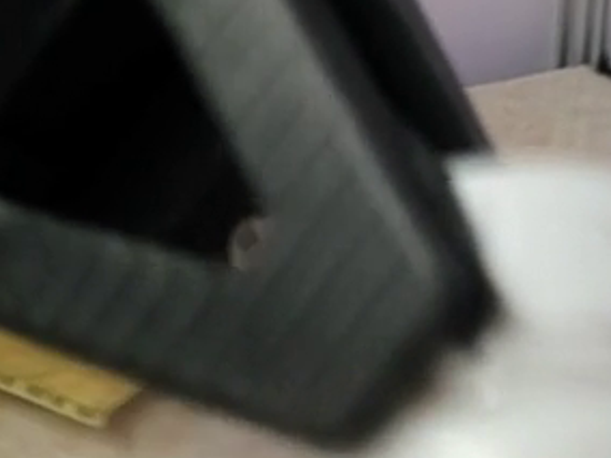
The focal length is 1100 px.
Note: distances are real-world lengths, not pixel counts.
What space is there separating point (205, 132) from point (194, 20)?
0.179 feet

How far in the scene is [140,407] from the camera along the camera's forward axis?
54.0cm

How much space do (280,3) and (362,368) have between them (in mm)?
27

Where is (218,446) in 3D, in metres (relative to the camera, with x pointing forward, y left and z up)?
(0.514, 0.041, -0.102)

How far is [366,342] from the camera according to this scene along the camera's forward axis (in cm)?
6.9

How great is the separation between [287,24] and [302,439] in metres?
0.029

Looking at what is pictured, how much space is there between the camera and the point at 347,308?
70 mm

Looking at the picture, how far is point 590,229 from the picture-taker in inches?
2.86

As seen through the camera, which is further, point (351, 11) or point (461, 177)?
point (351, 11)

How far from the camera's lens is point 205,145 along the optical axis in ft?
0.438

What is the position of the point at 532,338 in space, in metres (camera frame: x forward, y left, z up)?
(0.069, -0.014, -0.007)

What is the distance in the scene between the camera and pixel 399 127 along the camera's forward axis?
0.078 metres

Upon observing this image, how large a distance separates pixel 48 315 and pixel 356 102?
28 millimetres

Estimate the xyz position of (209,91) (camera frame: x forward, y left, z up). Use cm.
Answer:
(7.8, 0.7, 1.0)

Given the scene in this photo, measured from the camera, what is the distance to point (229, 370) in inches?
2.88

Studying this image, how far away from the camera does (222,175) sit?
5.29 inches

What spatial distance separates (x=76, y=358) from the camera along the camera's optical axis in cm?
8.0

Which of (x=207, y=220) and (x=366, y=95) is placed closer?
(x=366, y=95)

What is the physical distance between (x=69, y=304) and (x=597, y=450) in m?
0.039
